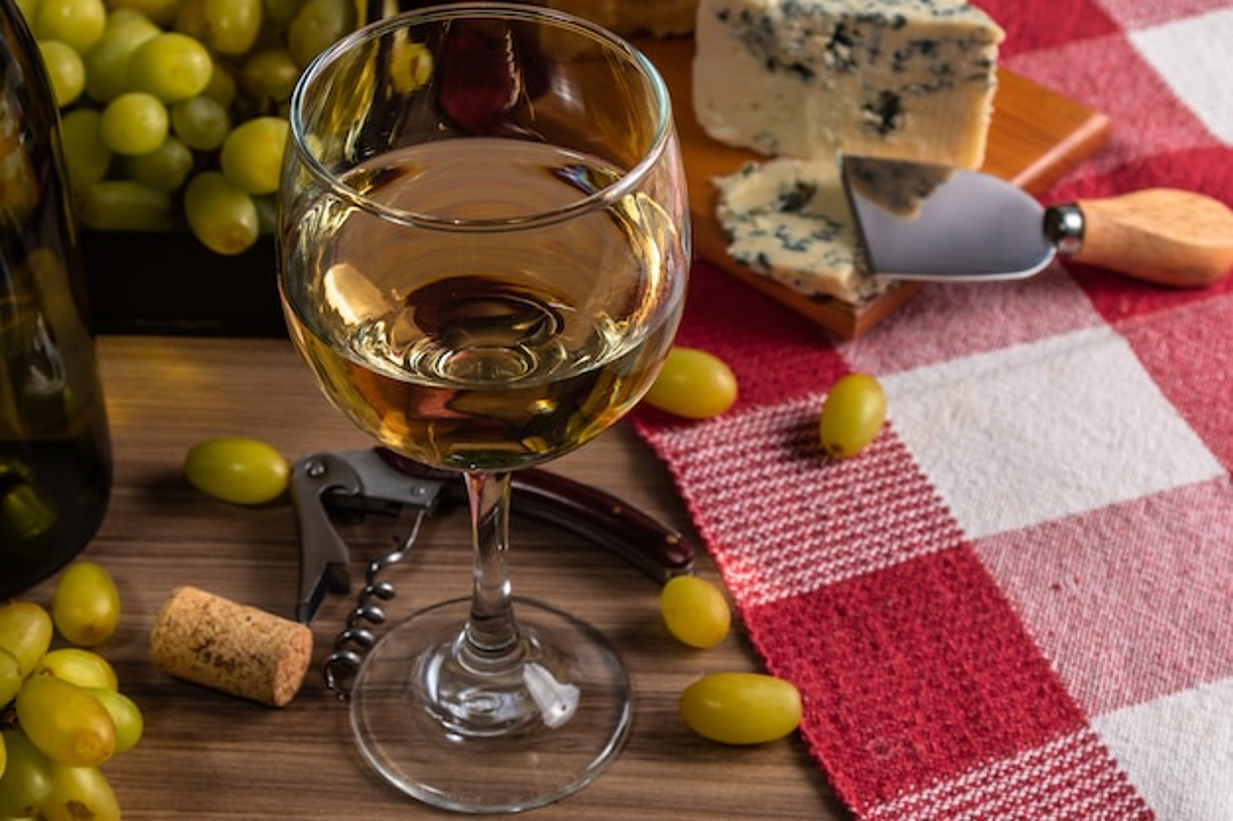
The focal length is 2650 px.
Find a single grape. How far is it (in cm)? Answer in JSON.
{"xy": [741, 707], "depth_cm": 65.0}
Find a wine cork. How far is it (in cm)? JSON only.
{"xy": [231, 646], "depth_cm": 66.1}
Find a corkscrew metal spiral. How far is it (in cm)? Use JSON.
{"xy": [369, 611], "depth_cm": 68.5}
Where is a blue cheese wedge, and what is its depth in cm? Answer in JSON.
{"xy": [796, 229], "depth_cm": 81.2}
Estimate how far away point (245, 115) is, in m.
0.746
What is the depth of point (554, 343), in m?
0.597
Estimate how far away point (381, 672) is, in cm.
68.1
